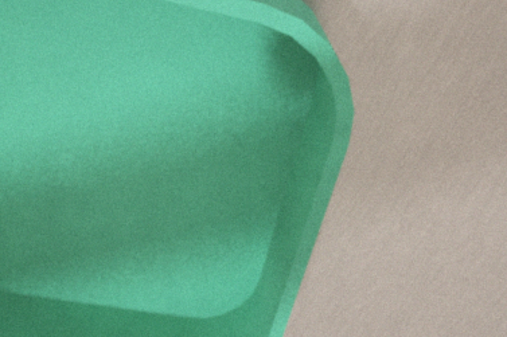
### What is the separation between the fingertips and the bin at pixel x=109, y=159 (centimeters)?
18.7 cm

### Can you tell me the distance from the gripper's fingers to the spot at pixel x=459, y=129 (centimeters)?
19.7 cm

